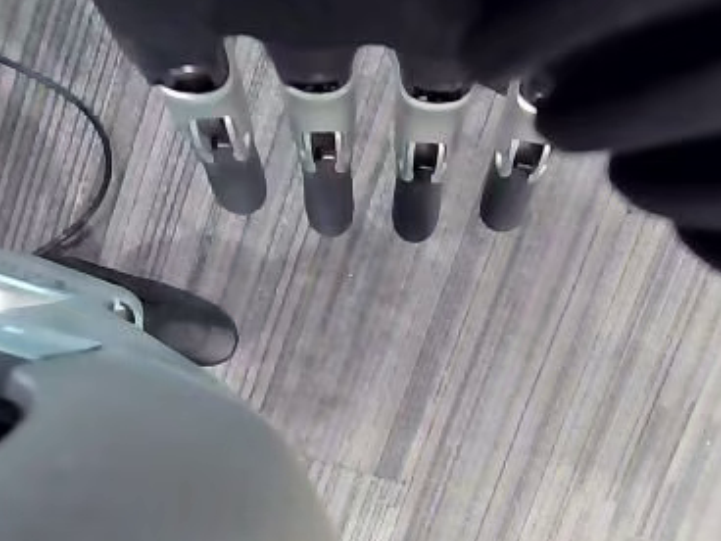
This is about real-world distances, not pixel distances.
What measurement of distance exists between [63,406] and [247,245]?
50.7 cm

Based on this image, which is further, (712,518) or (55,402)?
(712,518)

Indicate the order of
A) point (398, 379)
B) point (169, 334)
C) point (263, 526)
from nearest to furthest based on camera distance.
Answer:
point (263, 526), point (169, 334), point (398, 379)

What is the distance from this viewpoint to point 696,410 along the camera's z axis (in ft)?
2.64

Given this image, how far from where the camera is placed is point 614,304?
0.75 m

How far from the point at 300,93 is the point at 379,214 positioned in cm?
51.7

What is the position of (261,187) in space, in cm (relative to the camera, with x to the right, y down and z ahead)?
(-2.7, -2.2, 17.4)

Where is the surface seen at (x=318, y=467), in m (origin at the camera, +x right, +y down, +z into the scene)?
(-0.048, 0.218, 0.655)

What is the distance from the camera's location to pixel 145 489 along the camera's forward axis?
4.13 inches

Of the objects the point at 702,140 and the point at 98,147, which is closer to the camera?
the point at 702,140

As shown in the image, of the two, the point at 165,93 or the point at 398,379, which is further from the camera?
the point at 398,379

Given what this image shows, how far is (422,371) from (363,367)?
71 mm

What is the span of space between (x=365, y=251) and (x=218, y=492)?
0.55 m

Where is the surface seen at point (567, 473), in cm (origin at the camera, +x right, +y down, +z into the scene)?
(26.8, 26.2, 75.4)

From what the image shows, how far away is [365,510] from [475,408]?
17.7 cm

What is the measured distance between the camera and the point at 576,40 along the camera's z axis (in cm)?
6.5

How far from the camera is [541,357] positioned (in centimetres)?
72.8

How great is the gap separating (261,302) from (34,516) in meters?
0.54

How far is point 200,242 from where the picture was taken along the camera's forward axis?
61.4cm

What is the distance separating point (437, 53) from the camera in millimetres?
79

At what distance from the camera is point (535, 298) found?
720 millimetres

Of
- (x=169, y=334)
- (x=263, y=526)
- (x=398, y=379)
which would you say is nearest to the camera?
(x=263, y=526)

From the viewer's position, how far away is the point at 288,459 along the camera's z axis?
17.7cm
